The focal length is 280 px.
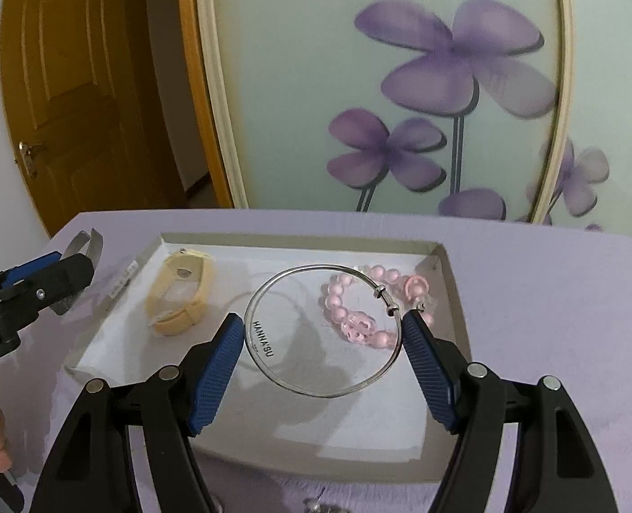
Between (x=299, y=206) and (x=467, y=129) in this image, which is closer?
(x=467, y=129)

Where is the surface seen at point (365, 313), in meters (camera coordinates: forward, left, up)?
(0.205, -0.037, -0.044)

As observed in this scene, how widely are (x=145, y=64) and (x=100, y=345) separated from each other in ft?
5.934

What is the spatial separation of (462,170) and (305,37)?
0.462 m

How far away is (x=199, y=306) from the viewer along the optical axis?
0.687 feet

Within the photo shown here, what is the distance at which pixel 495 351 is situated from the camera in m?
0.167

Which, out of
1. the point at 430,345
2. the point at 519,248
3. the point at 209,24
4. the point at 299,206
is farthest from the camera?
the point at 299,206

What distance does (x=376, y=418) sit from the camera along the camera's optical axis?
0.483 ft

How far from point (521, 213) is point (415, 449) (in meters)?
0.711

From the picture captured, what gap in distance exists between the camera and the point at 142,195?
4.663ft

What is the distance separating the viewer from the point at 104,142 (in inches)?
41.48

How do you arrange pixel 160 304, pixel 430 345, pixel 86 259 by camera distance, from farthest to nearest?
pixel 160 304, pixel 86 259, pixel 430 345

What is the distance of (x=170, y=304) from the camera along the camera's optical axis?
0.211m

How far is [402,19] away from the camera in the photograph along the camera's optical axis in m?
0.378

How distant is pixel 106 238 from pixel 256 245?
280 millimetres

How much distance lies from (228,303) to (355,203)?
522 millimetres

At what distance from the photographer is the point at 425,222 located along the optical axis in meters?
0.298

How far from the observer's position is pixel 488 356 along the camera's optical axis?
0.543 ft

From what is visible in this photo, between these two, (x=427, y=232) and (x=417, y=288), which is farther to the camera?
(x=427, y=232)

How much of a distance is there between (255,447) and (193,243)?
215 millimetres

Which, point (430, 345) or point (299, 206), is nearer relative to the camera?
point (430, 345)

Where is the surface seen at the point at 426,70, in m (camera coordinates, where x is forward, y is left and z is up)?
(0.441, -0.223, 0.377)

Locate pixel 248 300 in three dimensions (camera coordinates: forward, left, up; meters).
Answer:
(0.232, 0.057, -0.037)
